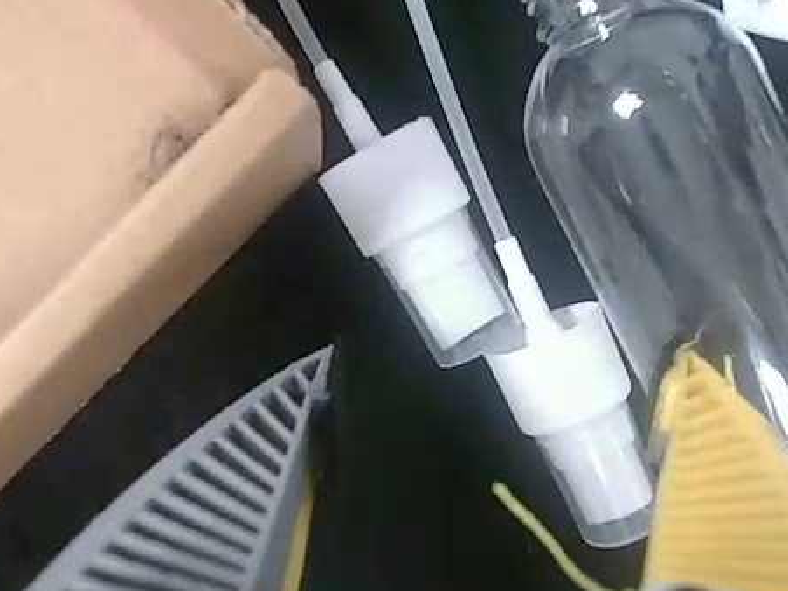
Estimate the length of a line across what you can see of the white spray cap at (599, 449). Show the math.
True size: about 4.4 cm
Endpoints: (540, 328), (641, 536)
Size in the image = sqrt((641 - 540)^2 + (536 - 328)^2) = 231 px
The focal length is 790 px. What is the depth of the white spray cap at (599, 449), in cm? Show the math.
Distance = focal length * true size / size in the image = 790 * 4.4 / 231 = 15.0 cm
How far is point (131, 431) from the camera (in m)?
0.16
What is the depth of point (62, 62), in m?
0.16
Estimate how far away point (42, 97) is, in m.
0.16
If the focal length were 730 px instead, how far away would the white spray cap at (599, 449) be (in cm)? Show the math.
Distance = focal length * true size / size in the image = 730 * 4.4 / 231 = 13.9 cm
